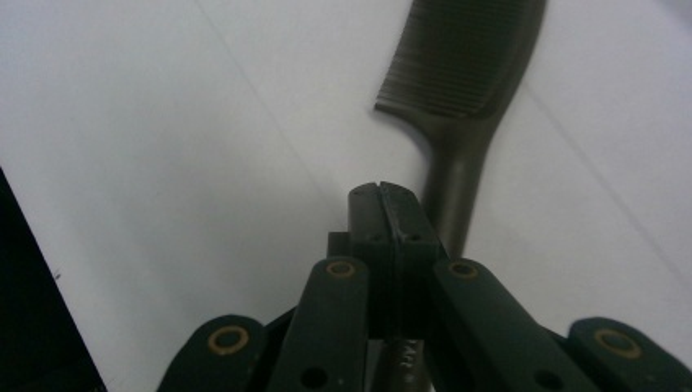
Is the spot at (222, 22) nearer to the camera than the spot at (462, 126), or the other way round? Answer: the spot at (462, 126)
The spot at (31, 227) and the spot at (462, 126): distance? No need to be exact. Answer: around 177 millimetres
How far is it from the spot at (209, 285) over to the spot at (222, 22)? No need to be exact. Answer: around 111 millimetres
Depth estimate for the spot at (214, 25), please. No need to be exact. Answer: around 152 millimetres
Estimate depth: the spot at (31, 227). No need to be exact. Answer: around 145 millimetres
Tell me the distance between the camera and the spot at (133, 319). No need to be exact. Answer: around 138 millimetres
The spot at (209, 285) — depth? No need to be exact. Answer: around 138 millimetres
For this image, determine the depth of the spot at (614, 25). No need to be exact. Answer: around 141 millimetres
